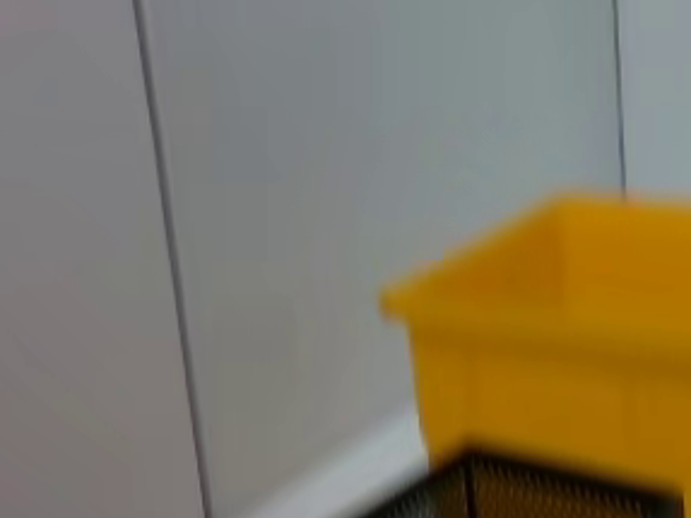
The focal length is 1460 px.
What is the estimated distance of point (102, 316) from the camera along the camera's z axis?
1.873ft

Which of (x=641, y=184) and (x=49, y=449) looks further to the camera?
(x=641, y=184)

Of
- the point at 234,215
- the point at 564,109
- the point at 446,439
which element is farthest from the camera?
the point at 564,109

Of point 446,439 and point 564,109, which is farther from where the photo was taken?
point 564,109

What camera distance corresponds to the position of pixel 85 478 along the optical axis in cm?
57.3

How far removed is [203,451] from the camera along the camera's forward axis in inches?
24.48

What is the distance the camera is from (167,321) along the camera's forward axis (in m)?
0.60

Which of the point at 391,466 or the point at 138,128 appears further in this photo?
the point at 391,466

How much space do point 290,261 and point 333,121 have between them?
0.07 metres

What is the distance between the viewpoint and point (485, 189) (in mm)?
780

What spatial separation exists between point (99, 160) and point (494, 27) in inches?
11.17

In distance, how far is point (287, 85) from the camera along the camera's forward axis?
641 millimetres

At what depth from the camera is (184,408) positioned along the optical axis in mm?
611

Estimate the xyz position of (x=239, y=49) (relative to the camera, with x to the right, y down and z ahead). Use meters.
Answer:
(-0.044, -0.088, 0.614)

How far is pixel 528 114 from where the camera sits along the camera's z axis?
2.648ft

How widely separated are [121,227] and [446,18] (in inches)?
9.36

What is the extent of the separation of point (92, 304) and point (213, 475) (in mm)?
105

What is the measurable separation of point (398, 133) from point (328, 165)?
0.182 feet

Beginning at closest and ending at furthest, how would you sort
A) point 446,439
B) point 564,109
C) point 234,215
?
1. point 446,439
2. point 234,215
3. point 564,109

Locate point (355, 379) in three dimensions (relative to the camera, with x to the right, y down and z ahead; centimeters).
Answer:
(0.5, 5.8, 70.3)

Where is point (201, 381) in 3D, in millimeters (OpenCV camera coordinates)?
(-60, 51, 616)

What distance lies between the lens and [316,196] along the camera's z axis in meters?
0.67

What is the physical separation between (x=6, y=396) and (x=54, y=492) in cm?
4.6
